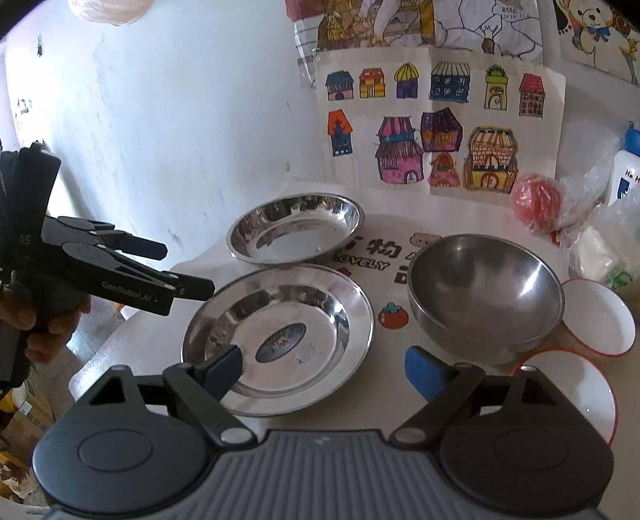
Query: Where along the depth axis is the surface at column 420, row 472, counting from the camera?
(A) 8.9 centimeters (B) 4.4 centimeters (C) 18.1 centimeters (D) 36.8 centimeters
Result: B
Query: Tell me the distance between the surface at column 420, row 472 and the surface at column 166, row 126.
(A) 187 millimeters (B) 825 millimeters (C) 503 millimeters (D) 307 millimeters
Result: B
